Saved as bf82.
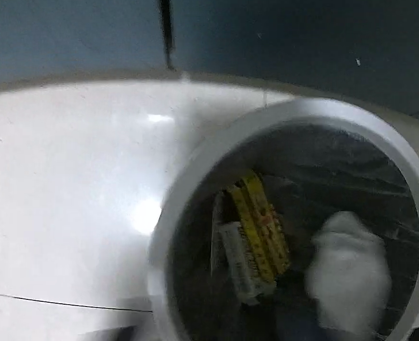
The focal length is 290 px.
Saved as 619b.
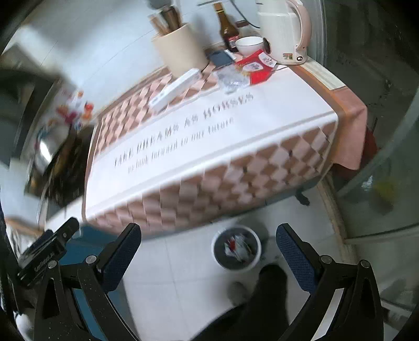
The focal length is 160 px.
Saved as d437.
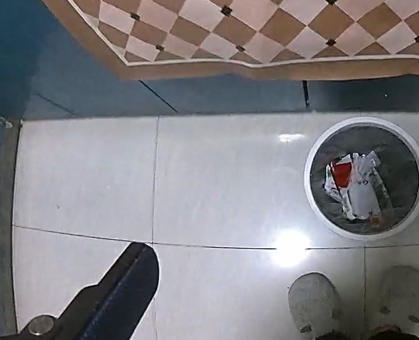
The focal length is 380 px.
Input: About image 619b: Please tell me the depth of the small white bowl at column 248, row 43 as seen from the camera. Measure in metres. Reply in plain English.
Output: In camera coordinates, the small white bowl at column 248, row 43 has a depth of 0.398 m.
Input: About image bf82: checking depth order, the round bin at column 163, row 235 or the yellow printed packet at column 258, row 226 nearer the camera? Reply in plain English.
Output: Between the round bin at column 163, row 235 and the yellow printed packet at column 258, row 226, the one that comes first in depth is the round bin.
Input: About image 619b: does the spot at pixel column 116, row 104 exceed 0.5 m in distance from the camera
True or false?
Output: true
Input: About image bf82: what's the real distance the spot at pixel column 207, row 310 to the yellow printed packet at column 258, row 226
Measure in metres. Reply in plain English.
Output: The distance of the spot at pixel column 207, row 310 from the yellow printed packet at column 258, row 226 is about 0.136 m.
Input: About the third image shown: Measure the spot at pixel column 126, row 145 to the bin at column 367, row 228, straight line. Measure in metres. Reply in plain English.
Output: Straight-line distance, the spot at pixel column 126, row 145 to the bin at column 367, row 228: 0.743 m.
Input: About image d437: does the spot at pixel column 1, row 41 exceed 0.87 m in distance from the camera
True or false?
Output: false
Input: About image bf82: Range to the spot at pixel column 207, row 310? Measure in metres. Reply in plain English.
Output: The distance from the camera to the spot at pixel column 207, row 310 is 0.264 m.
